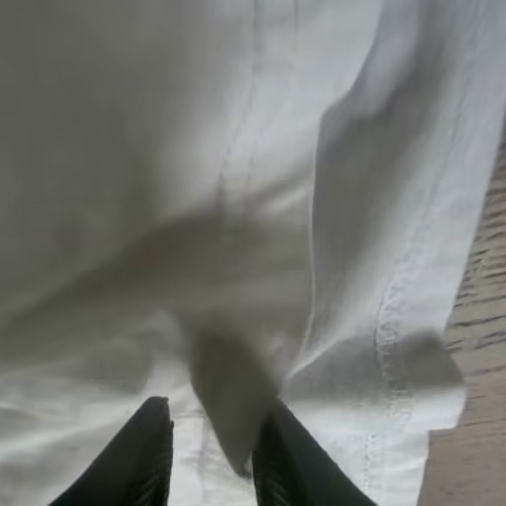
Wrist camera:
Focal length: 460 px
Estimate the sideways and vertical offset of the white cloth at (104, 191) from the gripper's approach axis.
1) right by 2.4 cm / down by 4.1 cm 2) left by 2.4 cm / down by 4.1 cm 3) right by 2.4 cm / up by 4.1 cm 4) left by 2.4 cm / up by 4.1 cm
4)
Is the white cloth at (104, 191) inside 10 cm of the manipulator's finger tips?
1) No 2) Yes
2)
